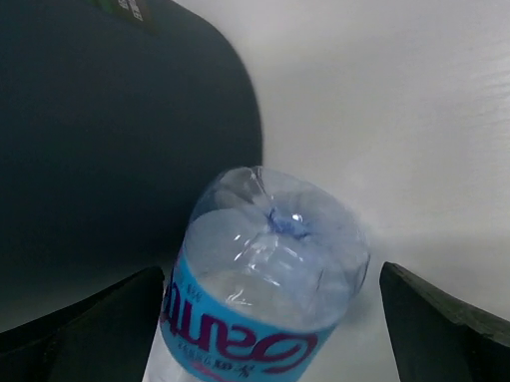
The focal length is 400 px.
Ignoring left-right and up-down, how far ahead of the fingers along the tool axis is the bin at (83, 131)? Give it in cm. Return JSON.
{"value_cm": 0.9}
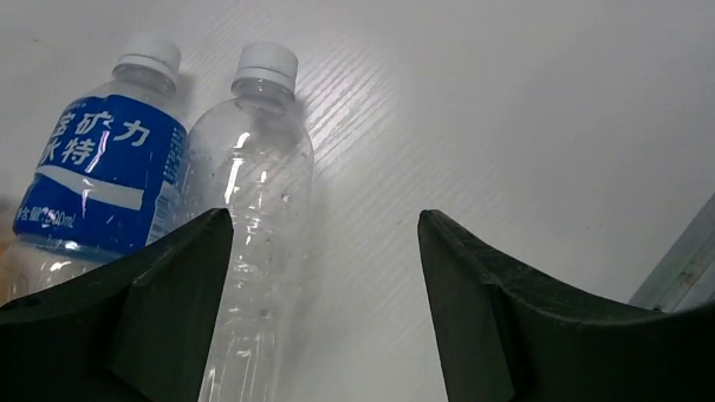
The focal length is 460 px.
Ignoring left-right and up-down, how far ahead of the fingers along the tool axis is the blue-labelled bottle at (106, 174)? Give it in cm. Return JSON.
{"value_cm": 4.1}
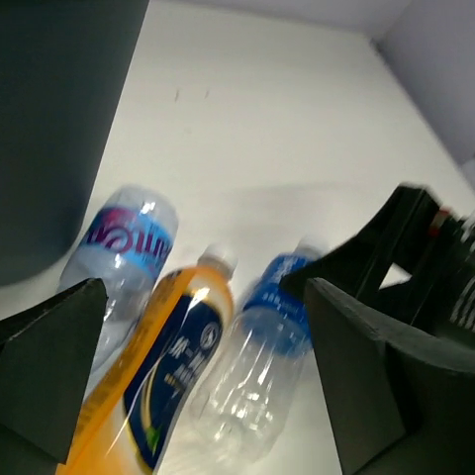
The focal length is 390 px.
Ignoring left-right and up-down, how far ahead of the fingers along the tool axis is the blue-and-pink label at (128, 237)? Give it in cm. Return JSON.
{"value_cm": 8.9}
